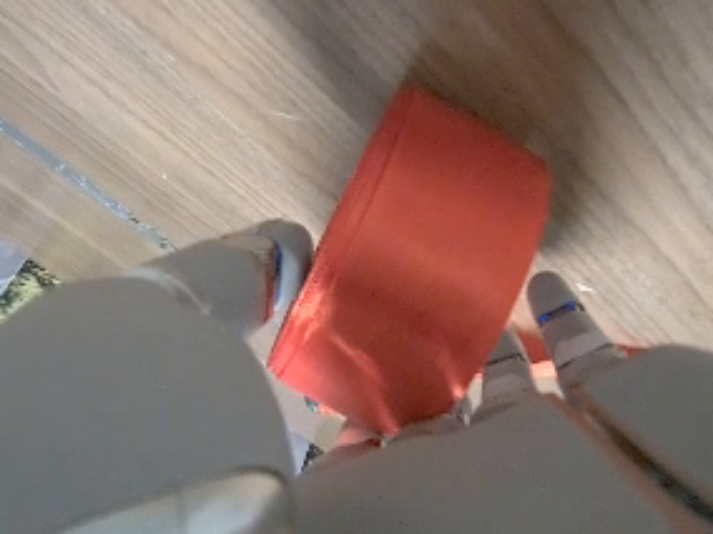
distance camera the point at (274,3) Approximately 169 mm.
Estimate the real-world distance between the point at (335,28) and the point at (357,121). Around 34 mm, point to point.
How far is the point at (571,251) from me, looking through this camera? Estimated at 204 mm.
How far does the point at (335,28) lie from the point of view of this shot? 168 mm.
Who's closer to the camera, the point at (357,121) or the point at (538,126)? The point at (538,126) is the nearer one.
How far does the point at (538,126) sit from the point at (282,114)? Straight line: 90 mm.
